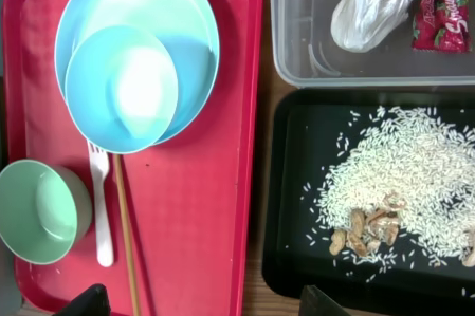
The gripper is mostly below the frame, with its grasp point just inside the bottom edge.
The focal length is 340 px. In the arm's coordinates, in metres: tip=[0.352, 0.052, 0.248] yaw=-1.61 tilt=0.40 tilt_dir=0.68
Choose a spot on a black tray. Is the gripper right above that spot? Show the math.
Black tray: pixel (416, 294)
Where the gripper would land: (272, 181)
Error right in the image ≈ 0.133 m
Error up in the image ≈ -0.102 m
Image right, in the arm's axes = (cos(yaw), sin(yaw)) = (cos(-1.61), sin(-1.61)) = (-0.039, -0.999)
Image up, in the arm's axes = (-sin(yaw), cos(yaw)) = (0.999, -0.039)
Move = error right * image right + error up * image up = 0.133 * (-0.039, -0.999) + (-0.102) * (0.999, -0.039) = (-0.107, -0.129) m
New position = tip + move = (0.352, 0.052) + (-0.107, -0.129) = (0.245, -0.077) m
Length of the move = sqrt((-0.107)^2 + (-0.129)^2) = 0.168 m
Lined up (within 0.02 m)? 0.168 >= 0.02, so no
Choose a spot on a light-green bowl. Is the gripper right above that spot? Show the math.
Light-green bowl: pixel (40, 192)
Where the gripper would land: (272, 181)
Error right in the image ≈ -0.281 m
Error up in the image ≈ -0.030 m
Image right, in the arm's axes = (cos(yaw), sin(yaw)) = (cos(-1.61), sin(-1.61)) = (-0.039, -0.999)
Image up, in the arm's axes = (-sin(yaw), cos(yaw)) = (0.999, -0.039)
Move = error right * image right + error up * image up = -0.281 * (-0.039, -0.999) + (-0.030) * (0.999, -0.039) = (-0.019, 0.282) m
New position = tip + move = (0.352, 0.052) + (-0.019, 0.282) = (0.333, 0.334) m
Length of the move = sqrt((-0.019)^2 + 0.282^2) = 0.283 m
Lined up (within 0.02 m)? 0.283 >= 0.02, so no
